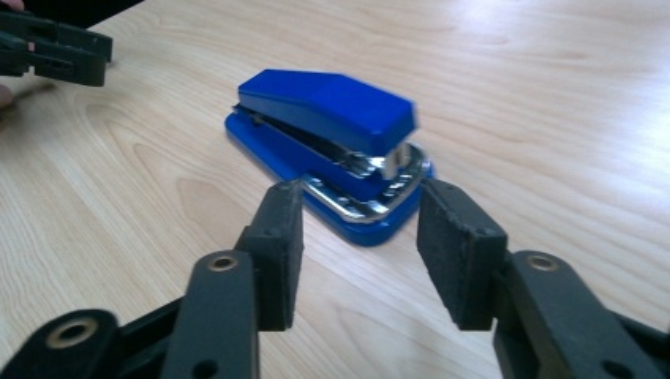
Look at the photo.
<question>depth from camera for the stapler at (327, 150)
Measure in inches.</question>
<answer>Maybe 6.7 in.</answer>
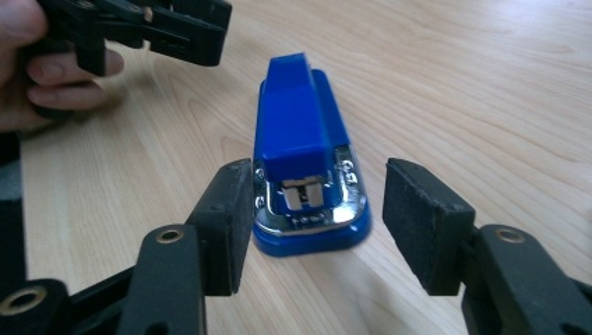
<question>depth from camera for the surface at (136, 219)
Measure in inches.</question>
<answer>Maybe 6.8 in.</answer>
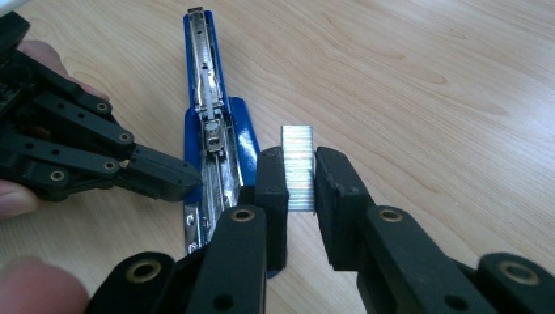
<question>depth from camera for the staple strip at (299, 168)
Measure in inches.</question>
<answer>Maybe 3.8 in.</answer>
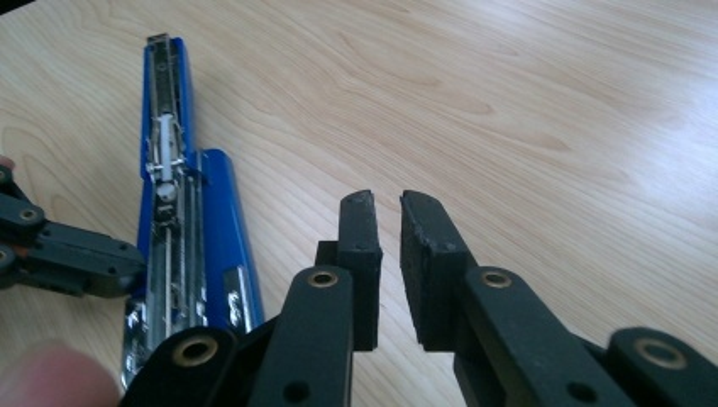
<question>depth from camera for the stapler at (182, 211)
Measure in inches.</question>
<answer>Maybe 6.6 in.</answer>
